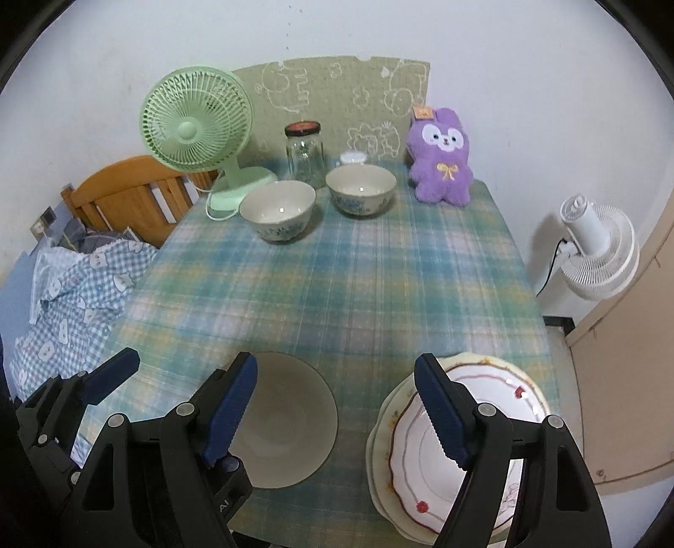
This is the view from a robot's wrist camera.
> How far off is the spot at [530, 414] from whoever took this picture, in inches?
7.5in
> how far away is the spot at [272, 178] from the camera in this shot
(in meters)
0.547m
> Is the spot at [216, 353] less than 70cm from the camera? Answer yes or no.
yes
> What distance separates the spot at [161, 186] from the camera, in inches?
25.7in
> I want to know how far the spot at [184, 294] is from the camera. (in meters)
0.372m
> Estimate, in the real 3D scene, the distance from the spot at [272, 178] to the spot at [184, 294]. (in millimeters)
331mm
